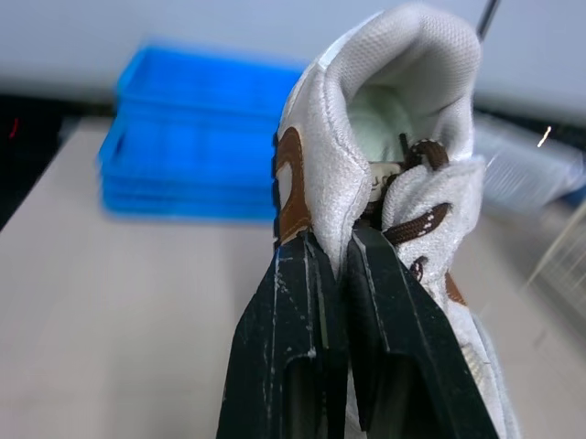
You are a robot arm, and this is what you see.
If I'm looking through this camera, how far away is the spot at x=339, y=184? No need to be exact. 8 centimeters
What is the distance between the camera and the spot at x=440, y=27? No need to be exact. 9 centimeters
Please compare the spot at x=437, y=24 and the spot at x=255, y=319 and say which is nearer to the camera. the spot at x=255, y=319
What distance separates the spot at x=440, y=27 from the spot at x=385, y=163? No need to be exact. 4 centimeters
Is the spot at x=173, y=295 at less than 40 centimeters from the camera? yes
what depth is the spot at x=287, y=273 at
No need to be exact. 7 centimeters
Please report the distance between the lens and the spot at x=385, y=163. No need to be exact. 11 centimeters
